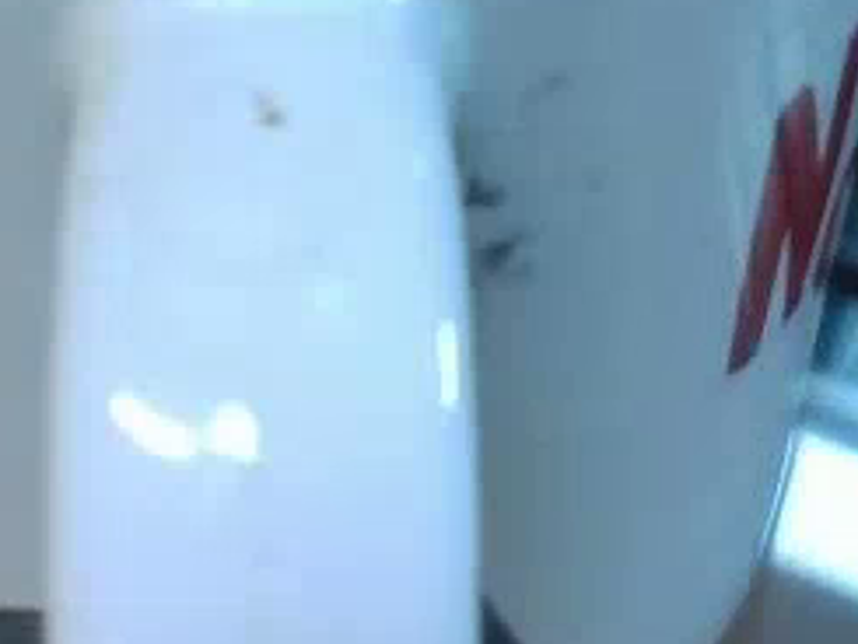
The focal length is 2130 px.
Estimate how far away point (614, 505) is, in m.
0.144
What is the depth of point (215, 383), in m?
0.080
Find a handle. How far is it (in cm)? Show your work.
Location: (264, 407)
Endpoints: (54, 495), (474, 495)
Apparent span = 474 − 54 = 420 px
Physical span ≈ 1.6 cm
Depth = focal length × physical span ÷ apparent span = 2130 × 1.6 ÷ 420 = 8.1 cm
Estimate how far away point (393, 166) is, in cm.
8.9
